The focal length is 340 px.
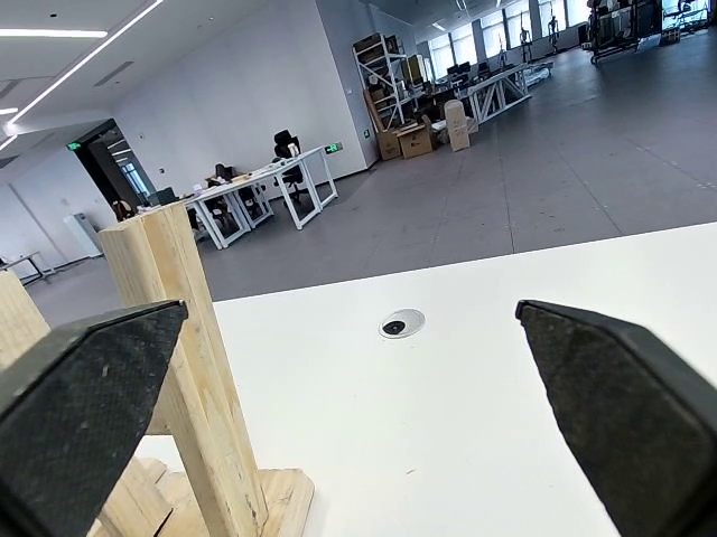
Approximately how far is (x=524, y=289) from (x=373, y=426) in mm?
226

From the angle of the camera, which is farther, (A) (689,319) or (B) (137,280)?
(A) (689,319)

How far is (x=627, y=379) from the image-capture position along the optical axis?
0.194ft

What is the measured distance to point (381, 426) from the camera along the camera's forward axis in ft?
0.966

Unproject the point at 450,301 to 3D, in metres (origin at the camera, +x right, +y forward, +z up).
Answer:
(0.117, 0.410, -0.013)

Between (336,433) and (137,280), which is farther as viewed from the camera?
(336,433)

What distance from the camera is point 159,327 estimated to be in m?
0.086

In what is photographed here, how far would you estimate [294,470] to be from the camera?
25.6cm

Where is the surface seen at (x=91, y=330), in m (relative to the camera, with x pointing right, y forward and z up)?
(-0.051, 0.067, -0.008)

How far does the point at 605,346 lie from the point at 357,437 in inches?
10.27

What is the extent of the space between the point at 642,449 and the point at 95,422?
0.319 ft

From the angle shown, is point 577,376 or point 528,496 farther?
point 528,496

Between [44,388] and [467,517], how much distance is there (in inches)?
9.31

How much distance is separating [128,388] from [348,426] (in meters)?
0.259

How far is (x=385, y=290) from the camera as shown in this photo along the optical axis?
0.492 metres

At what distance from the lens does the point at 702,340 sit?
25.2cm

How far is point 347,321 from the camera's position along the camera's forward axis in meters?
0.458

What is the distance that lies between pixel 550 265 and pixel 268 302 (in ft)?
1.442

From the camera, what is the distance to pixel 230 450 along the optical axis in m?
0.186

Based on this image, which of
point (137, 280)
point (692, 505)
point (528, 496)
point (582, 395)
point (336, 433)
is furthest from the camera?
point (336, 433)

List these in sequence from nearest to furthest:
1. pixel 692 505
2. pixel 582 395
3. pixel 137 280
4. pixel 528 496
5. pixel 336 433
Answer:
pixel 692 505, pixel 582 395, pixel 137 280, pixel 528 496, pixel 336 433

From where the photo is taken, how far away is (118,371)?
0.237ft

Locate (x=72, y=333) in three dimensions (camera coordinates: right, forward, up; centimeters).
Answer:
(-5.3, 6.5, -0.8)
